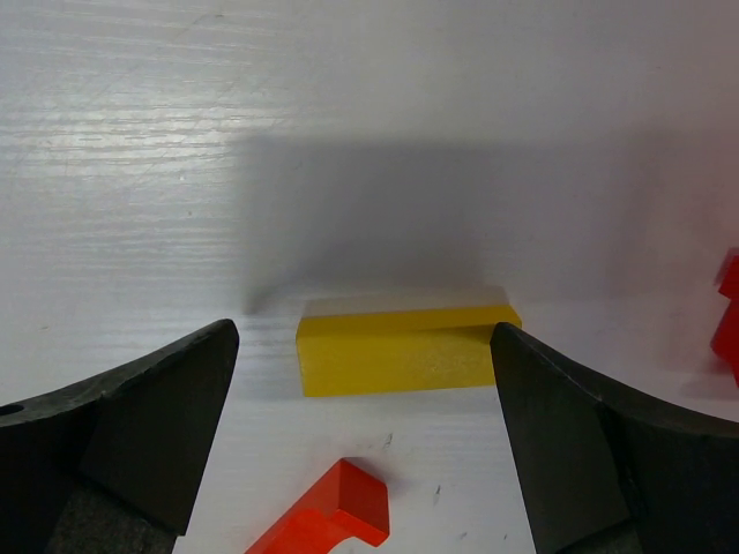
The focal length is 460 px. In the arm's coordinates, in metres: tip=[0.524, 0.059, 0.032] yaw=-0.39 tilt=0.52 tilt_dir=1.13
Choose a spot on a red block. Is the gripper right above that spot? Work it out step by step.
Red block: at (344, 507)
Spot straight below the gripper: (362, 329)
Gap right in the picture ≈ -0.008 m
Gap up in the picture ≈ -0.069 m
Picture right, in the arm's axes = (cos(yaw), sin(yaw)) = (cos(-0.39), sin(-0.39)) = (0.925, -0.380)
Picture up, in the arm's axes = (-sin(yaw), cos(yaw)) = (0.380, 0.925)
Move = gap right × picture right + gap up × picture up = -0.008 × (0.925, -0.380) + (-0.069) × (0.380, 0.925) = (-0.034, -0.061) m
New position = tip + move = (0.524, 0.059) + (-0.034, -0.061) = (0.490, -0.002) m
Distance to move = √((-0.034)² + (-0.061)²) = 0.070 m
Lined up (within 0.02 m)? 0.070 ≥ 0.02, so no
